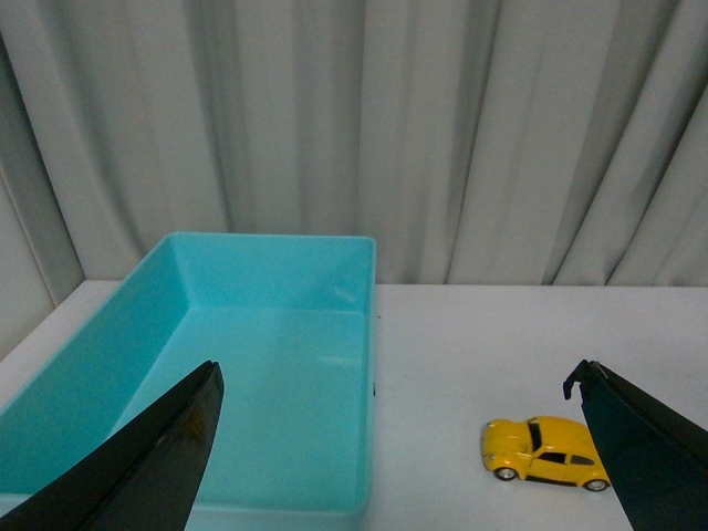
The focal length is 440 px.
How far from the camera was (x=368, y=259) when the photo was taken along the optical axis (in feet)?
1.632

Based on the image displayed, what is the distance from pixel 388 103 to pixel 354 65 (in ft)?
0.171

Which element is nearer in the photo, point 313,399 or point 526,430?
point 526,430

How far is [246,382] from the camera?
0.444 metres

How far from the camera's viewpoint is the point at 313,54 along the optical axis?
1.467 feet

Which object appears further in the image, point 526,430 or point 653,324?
point 653,324

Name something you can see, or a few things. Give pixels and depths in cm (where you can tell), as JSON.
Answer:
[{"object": "yellow beetle toy", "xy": [544, 450], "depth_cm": 33.4}, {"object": "turquoise open bin", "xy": [365, 332]}]

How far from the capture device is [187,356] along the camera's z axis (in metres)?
0.475

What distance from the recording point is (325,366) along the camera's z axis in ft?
1.520

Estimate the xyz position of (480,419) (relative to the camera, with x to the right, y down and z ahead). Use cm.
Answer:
(11.9, 13.9, 41.2)

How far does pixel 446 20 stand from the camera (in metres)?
0.424

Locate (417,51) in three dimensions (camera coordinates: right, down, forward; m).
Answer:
(0.064, -0.220, 0.439)

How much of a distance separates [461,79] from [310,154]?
18.2cm

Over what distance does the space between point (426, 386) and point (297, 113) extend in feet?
1.044

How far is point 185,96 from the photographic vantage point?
17.85 inches

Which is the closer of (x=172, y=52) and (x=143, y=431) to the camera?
(x=143, y=431)

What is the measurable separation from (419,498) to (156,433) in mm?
323

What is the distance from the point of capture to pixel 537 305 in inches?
22.45
